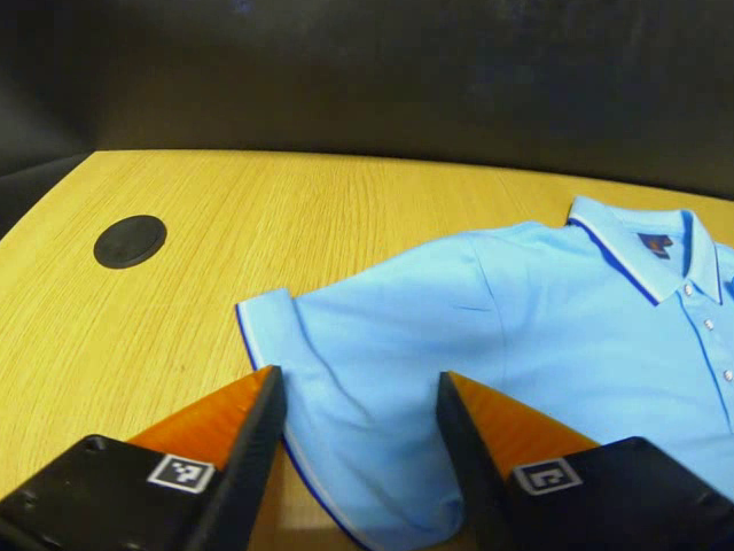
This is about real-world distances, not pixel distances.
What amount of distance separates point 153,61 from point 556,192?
0.360 meters

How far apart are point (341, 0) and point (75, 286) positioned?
275 mm

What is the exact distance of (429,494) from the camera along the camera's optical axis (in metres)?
0.126

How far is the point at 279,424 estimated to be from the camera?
0.133 m

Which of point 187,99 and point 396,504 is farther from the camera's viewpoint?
point 187,99

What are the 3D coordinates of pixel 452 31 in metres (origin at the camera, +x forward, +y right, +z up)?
(0.191, 0.059, 0.184)

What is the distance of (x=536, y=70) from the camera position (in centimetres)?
21.2

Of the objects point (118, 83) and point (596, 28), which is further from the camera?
point (118, 83)

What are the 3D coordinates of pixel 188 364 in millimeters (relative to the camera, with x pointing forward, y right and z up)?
(166, -89, -53)

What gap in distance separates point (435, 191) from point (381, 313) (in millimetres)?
134

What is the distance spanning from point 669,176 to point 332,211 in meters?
0.375

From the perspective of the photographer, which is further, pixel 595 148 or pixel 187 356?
pixel 595 148

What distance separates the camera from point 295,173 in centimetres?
27.4

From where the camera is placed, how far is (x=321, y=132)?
26.7 centimetres

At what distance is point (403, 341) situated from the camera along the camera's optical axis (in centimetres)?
17.9

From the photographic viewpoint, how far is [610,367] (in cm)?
16.6

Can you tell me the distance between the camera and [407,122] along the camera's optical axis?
25.6 centimetres
